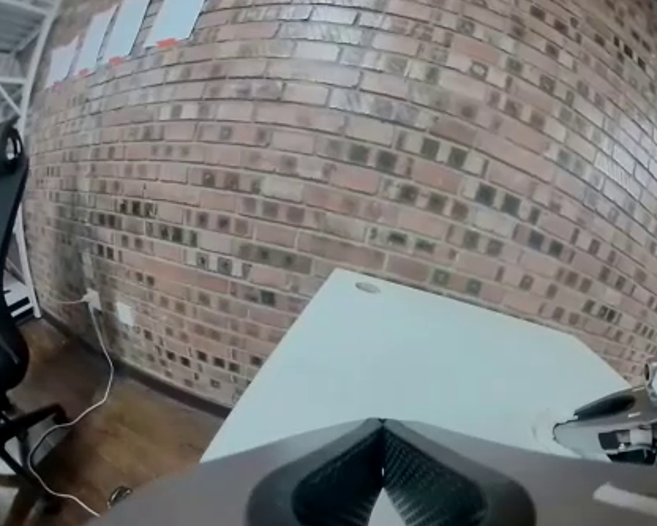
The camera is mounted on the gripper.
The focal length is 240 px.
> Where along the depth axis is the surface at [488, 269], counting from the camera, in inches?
21in.
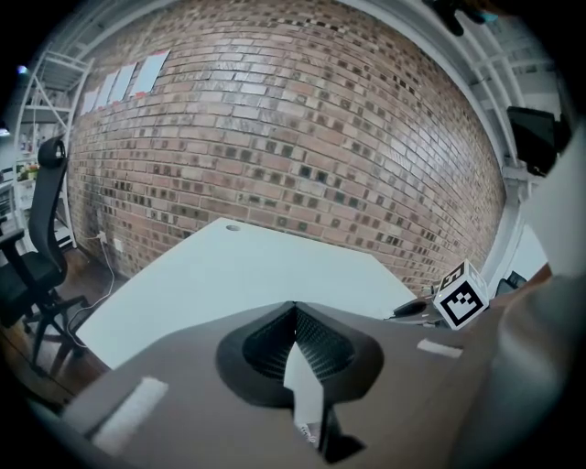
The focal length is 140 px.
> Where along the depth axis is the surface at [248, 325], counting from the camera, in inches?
3in.
